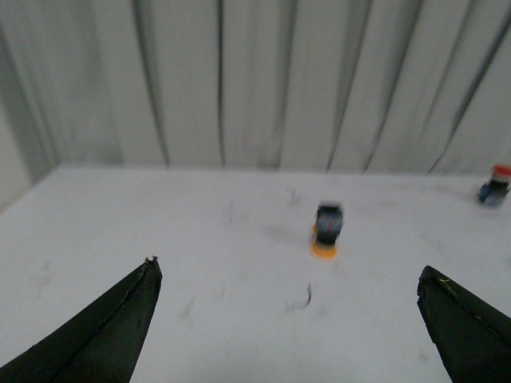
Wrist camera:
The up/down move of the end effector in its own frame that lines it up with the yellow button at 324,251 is 23.5 cm down.
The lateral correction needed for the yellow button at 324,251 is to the right.
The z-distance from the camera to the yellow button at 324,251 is 46.7 cm.
